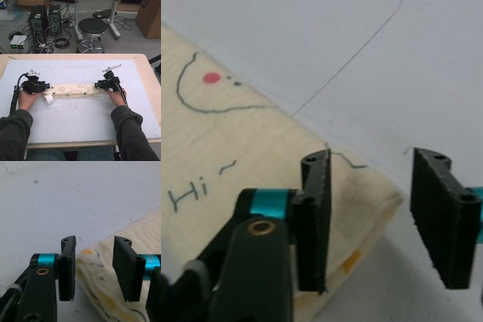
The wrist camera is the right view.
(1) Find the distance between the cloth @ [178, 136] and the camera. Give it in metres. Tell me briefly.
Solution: The cloth @ [178, 136] sits 0.130 metres from the camera.
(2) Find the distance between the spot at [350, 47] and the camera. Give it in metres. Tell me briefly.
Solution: The spot at [350, 47] sits 0.167 metres from the camera.
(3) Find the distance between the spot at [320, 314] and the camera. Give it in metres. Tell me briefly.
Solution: The spot at [320, 314] sits 0.111 metres from the camera.
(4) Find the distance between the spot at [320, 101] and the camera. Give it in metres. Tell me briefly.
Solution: The spot at [320, 101] sits 0.154 metres from the camera.
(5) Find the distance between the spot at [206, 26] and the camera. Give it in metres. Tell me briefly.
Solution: The spot at [206, 26] sits 0.199 metres from the camera.
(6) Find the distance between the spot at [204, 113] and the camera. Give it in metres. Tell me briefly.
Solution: The spot at [204, 113] sits 0.135 metres from the camera.
